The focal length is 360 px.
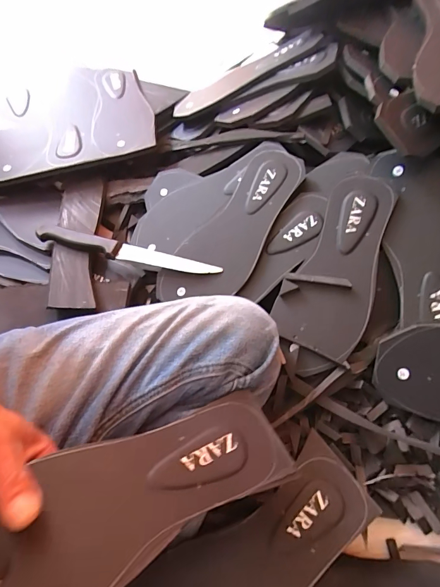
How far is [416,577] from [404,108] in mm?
461

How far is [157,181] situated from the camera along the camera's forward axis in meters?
0.539

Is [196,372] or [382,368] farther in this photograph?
[382,368]

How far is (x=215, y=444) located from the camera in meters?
0.290

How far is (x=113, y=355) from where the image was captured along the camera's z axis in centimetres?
32.7

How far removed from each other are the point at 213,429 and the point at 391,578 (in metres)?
0.203

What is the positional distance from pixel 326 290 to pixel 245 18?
494 millimetres

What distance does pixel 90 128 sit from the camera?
23.28 inches

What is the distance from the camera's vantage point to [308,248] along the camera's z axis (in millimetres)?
439

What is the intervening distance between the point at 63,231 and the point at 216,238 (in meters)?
0.210

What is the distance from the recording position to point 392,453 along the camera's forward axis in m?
0.369

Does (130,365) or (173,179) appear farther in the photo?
(173,179)

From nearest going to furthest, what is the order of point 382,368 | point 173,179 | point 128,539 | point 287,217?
1. point 128,539
2. point 382,368
3. point 287,217
4. point 173,179

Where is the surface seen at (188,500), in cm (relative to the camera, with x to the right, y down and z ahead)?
(-2.3, 15.1, 26.2)

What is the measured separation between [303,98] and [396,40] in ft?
0.417

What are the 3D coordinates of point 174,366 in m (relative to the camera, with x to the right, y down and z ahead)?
(-0.040, 0.065, 0.317)

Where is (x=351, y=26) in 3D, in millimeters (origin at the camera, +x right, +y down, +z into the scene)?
(192, -390, 522)

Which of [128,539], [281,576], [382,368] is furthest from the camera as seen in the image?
[382,368]

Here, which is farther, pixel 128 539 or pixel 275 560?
pixel 275 560

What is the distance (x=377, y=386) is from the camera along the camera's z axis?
395 millimetres

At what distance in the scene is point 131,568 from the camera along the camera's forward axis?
0.760 feet

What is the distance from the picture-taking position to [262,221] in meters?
0.458

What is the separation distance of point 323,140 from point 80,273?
363 millimetres
